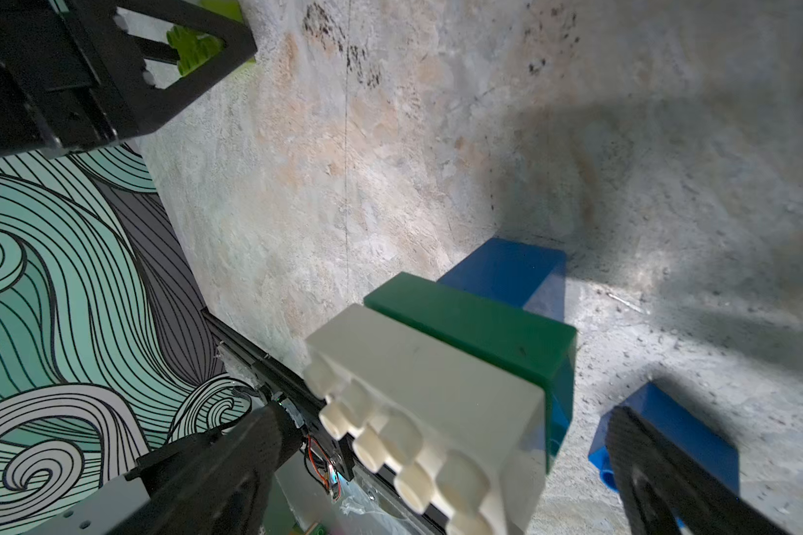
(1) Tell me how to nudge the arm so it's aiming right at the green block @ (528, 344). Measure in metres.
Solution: Translate 0.022 m to the right and 0.030 m up.
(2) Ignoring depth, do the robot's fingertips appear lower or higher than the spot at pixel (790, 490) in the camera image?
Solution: The robot's fingertips are higher in the camera image.
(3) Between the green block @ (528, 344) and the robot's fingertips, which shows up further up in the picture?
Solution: In the picture, the green block @ (528, 344) appears further up.
